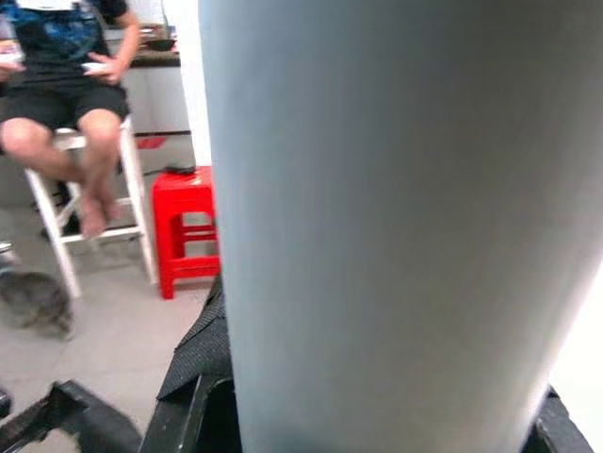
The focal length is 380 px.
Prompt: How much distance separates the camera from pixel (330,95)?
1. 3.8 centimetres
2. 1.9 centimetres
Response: 1

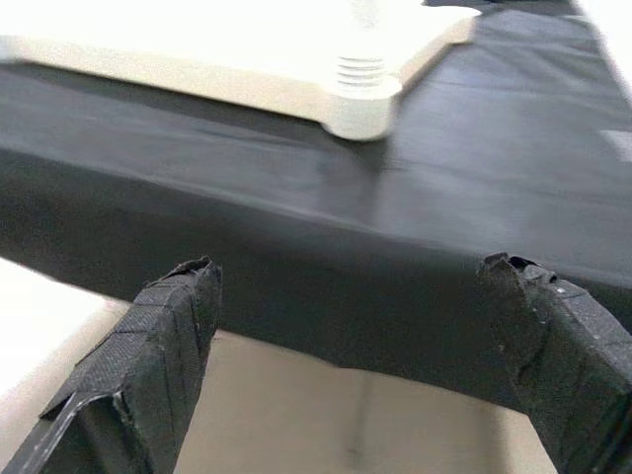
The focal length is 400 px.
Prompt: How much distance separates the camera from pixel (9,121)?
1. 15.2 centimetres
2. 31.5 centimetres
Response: 2

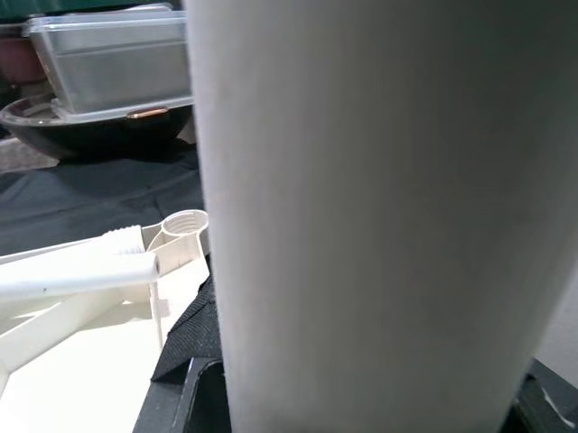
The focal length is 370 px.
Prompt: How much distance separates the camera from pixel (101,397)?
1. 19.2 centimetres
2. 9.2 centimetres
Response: 1

